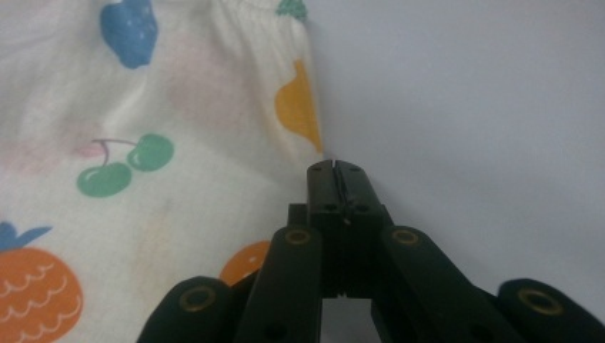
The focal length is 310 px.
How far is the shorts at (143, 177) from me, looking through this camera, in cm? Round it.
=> Approximately 11 cm.
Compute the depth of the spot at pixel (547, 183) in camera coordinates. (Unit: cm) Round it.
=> 12 cm or so.
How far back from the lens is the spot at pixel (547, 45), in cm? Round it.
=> Its depth is about 15 cm.
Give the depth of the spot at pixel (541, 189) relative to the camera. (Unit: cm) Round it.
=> It's about 12 cm away.
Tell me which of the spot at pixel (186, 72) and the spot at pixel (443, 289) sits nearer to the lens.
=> The spot at pixel (443, 289) is nearer the lens.
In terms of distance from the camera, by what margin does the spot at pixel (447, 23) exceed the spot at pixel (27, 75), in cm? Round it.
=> Something like 5 cm.
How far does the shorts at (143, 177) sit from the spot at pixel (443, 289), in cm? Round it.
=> approx 10 cm
